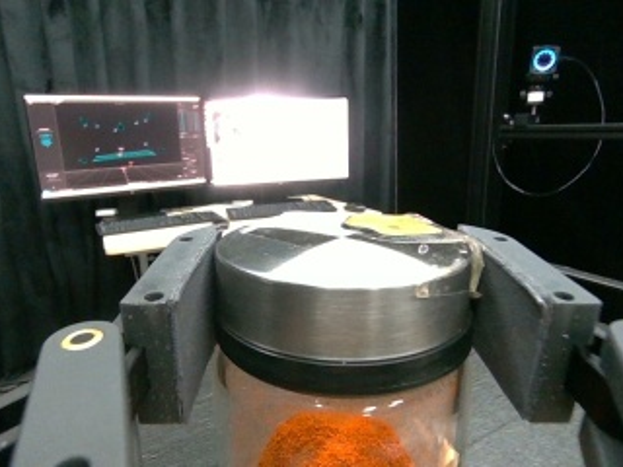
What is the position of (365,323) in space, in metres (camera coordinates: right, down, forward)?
(0.009, 0.016, 0.073)

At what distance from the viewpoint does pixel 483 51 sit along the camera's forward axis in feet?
4.13

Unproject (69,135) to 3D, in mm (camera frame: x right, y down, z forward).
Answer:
(-954, -387, 1625)

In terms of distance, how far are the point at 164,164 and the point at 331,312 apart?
1912 mm

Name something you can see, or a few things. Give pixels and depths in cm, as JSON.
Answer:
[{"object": "spice jar", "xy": [343, 388], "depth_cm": 7.5}]

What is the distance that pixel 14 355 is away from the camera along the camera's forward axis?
1817mm

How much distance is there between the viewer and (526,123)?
127.4 cm

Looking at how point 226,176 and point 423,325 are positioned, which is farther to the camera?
point 226,176

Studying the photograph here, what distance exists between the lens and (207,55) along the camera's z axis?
200.4cm

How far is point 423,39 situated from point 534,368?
147.4cm

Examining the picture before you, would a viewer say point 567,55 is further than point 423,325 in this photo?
Yes

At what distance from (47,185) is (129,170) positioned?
1.024ft

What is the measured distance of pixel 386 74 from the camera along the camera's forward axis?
234.3 centimetres

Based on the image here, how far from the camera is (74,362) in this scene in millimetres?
63

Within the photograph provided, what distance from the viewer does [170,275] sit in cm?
7.9

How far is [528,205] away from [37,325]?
203.3cm

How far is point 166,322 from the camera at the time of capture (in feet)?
0.23

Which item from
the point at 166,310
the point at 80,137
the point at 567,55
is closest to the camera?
the point at 166,310
